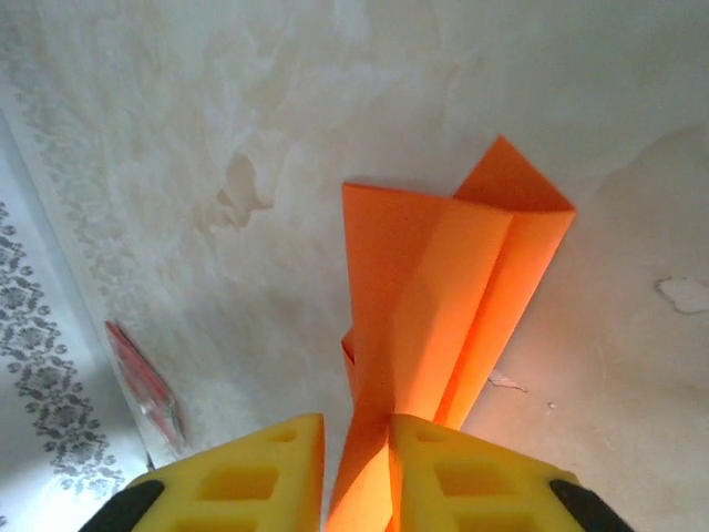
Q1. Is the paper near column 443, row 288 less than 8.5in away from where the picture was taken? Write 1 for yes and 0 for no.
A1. 1

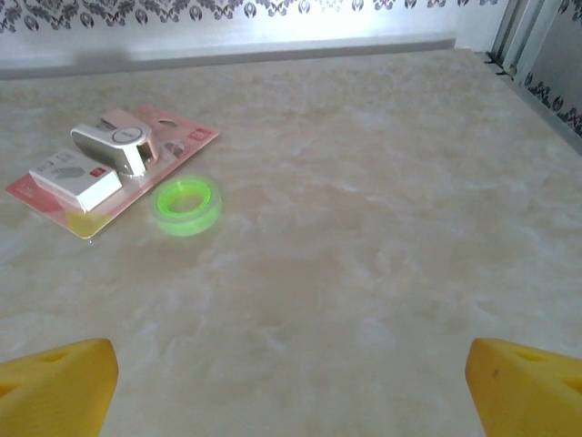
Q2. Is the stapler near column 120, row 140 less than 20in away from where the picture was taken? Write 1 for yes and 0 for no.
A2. 1

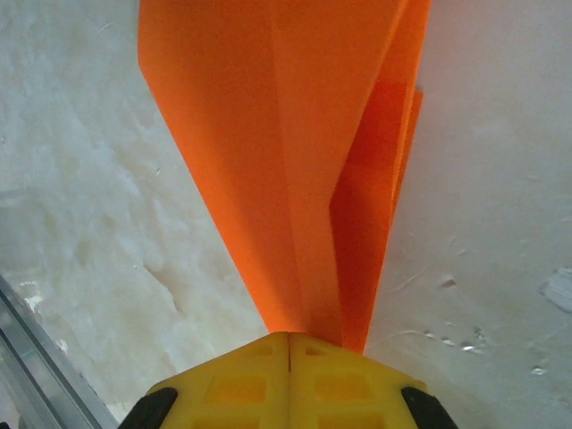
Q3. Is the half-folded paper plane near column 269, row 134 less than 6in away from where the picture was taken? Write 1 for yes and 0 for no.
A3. 1

